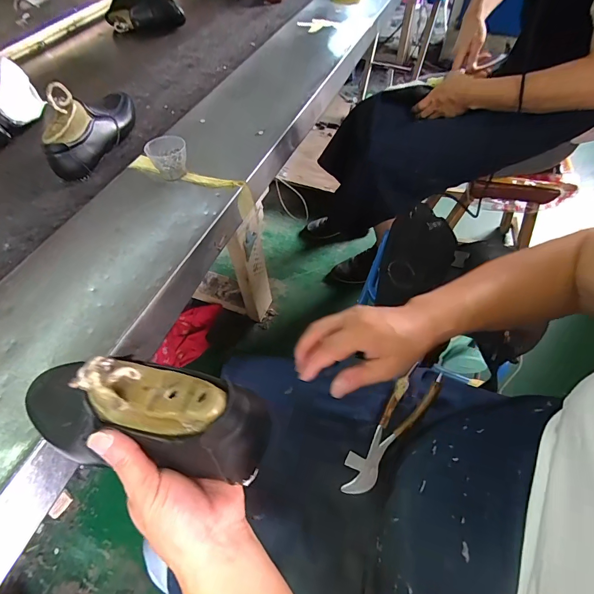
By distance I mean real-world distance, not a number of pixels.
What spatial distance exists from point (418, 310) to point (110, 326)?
371mm

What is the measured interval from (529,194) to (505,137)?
0.23 metres

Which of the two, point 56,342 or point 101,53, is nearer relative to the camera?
point 56,342

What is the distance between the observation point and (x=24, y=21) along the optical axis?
1.11 m

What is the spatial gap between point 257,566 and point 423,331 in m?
0.25

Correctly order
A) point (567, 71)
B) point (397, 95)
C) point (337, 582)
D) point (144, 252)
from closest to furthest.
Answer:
point (337, 582) < point (144, 252) < point (567, 71) < point (397, 95)

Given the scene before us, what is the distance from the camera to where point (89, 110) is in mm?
698

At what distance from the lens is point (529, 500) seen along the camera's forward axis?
10.08 inches

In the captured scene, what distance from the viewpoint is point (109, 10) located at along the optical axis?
1139 millimetres

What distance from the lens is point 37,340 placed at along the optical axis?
17.23 inches

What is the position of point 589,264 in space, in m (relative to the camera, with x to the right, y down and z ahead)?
(0.292, -0.032, 0.354)

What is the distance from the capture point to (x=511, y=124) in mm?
789

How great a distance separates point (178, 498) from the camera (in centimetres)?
25.7

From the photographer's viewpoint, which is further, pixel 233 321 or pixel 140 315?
pixel 233 321

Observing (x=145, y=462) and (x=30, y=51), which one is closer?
(x=145, y=462)

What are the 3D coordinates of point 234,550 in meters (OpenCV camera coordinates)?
(-0.047, 0.190, 0.265)

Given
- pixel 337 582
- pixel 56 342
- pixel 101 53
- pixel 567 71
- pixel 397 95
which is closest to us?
pixel 337 582

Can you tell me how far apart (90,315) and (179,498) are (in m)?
0.30

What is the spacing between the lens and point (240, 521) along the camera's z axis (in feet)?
0.93

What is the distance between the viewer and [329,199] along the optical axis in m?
1.26

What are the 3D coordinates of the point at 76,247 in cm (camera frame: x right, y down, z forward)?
(-32.8, -7.4, 52.5)

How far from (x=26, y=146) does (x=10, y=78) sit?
22.7cm

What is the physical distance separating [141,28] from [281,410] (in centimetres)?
127.6
